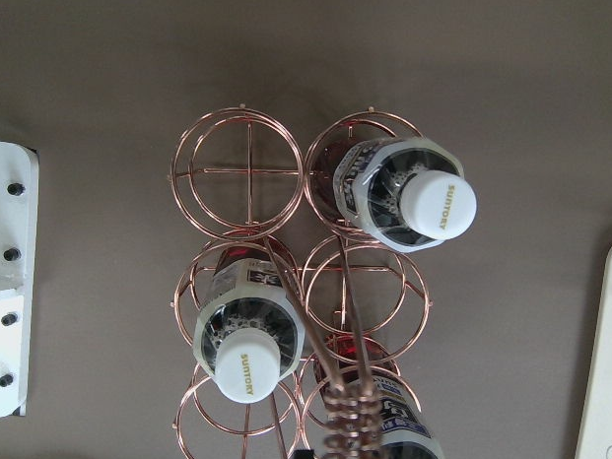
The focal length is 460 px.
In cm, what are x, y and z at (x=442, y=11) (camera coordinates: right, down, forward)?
(11.8, -19.0, 39.7)

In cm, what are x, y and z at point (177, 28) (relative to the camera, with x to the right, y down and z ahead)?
(-11.1, -17.5, 39.8)

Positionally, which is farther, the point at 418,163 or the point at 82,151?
the point at 82,151

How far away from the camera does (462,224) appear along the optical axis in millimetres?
207

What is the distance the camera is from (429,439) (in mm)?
282

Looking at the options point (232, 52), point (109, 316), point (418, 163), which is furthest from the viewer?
point (109, 316)

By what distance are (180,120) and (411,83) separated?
8.15 inches

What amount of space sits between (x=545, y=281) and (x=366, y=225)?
262mm

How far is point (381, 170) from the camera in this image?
241 millimetres

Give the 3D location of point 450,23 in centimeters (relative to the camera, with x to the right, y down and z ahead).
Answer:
(12.6, -18.0, 39.8)

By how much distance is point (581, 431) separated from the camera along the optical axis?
0.444m

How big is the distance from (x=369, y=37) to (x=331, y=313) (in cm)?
25.0

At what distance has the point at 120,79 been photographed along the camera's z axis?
0.403 m

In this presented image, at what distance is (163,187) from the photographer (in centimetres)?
41.5

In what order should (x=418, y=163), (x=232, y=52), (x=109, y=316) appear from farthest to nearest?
(x=109, y=316) > (x=232, y=52) > (x=418, y=163)

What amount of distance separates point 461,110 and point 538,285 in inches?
7.01

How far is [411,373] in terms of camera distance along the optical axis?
438 millimetres

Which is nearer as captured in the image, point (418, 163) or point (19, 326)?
point (418, 163)

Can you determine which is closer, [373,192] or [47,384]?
[373,192]

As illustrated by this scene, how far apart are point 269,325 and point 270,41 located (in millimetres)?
266

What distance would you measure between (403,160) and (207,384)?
308 mm

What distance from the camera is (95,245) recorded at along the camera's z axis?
421 millimetres

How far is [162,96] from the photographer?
1.329 feet
